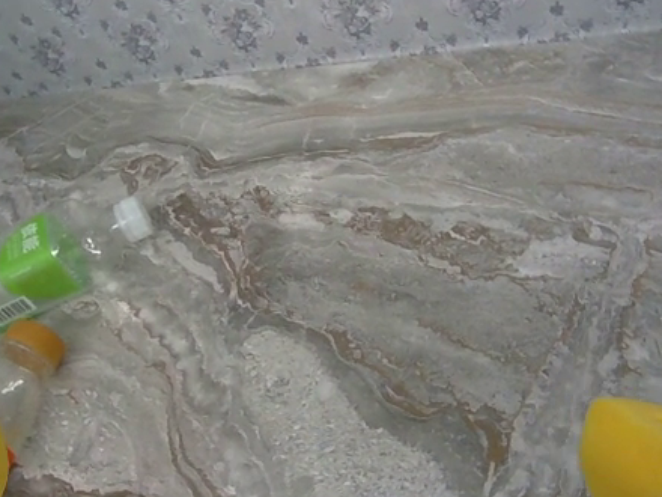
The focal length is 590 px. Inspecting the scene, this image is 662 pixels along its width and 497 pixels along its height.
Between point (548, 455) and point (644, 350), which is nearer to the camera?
point (548, 455)

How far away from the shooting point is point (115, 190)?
1.652 ft

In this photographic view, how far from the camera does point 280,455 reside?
1.085ft

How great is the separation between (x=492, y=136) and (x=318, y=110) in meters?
0.15

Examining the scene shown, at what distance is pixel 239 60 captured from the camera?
1.950 feet

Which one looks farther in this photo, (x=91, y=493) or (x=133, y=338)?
(x=133, y=338)

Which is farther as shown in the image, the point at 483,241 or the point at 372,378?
the point at 483,241

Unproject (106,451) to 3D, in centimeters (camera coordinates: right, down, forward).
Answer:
(-13.6, 12.2, 35.2)

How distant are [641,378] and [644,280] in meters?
0.06

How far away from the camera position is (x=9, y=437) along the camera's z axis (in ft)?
1.09

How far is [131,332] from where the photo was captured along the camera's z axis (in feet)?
1.32

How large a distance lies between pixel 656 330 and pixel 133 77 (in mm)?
545

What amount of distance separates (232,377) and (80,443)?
0.10 meters

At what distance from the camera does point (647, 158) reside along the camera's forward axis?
41.0cm

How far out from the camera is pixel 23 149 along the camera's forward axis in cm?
57.3

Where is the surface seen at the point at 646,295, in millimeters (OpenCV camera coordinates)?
(179, 26, 349)

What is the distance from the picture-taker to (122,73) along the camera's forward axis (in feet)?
2.05

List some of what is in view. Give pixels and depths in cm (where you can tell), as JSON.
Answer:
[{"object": "green-labelled bottle", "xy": [29, 267], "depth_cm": 38.6}, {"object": "clear bottle", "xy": [14, 375]}]
